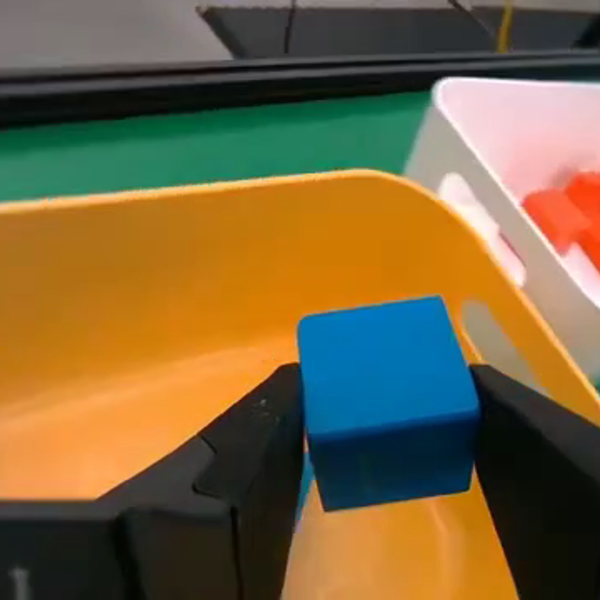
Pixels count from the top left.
Would the blue block seen at (389, 392) go between two walls 6cm apart? Format: JSON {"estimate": true}
which is deeper the orange bin or the blue block seen at (389, 392)
Format: JSON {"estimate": "orange bin"}
What distance is there between the orange bin seen at (37, 334) and the blue block seen at (389, 392)? Give it in cm. Format: JSON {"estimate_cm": 12.0}
